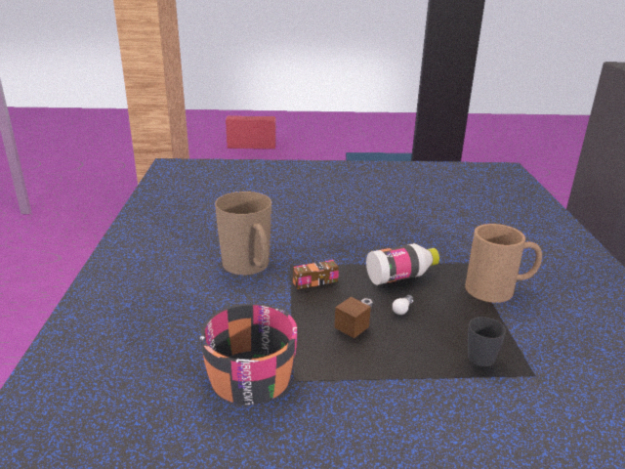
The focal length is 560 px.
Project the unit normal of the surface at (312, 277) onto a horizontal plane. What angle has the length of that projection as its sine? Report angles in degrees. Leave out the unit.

90

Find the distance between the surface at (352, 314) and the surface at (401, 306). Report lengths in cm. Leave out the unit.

9.8

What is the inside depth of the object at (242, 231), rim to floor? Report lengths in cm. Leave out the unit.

11.5

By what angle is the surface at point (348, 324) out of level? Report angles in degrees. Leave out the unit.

90

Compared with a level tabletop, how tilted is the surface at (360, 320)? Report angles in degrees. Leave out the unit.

89

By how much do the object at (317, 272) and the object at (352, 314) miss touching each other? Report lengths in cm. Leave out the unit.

10.2

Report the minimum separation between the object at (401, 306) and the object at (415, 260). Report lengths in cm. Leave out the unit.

5.0

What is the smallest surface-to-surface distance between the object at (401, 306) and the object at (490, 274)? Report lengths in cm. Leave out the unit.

11.3

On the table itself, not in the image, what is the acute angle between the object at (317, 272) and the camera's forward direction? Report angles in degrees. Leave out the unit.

68

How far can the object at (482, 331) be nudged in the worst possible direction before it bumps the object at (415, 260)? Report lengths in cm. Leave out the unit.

18.3

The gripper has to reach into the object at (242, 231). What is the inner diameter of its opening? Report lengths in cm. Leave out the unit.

9.5

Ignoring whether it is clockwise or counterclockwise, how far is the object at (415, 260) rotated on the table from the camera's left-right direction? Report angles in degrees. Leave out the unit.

22

